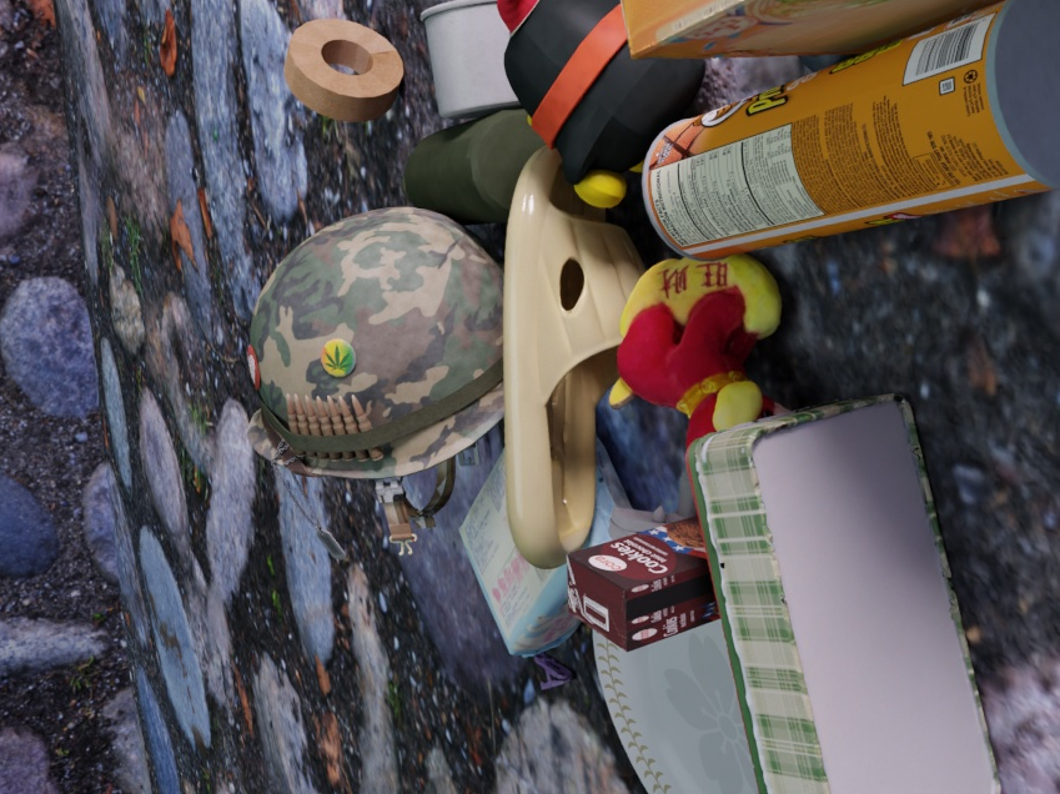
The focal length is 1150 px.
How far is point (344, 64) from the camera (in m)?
0.934
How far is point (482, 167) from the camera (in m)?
0.778
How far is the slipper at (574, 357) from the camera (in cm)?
68.4
